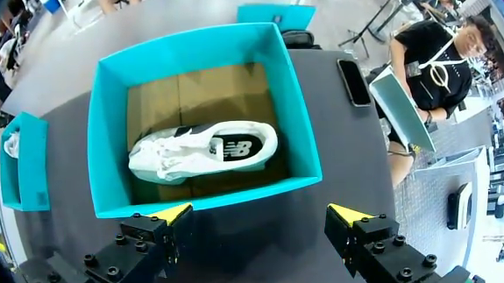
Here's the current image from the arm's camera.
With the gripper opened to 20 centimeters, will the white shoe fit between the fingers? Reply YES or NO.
YES.
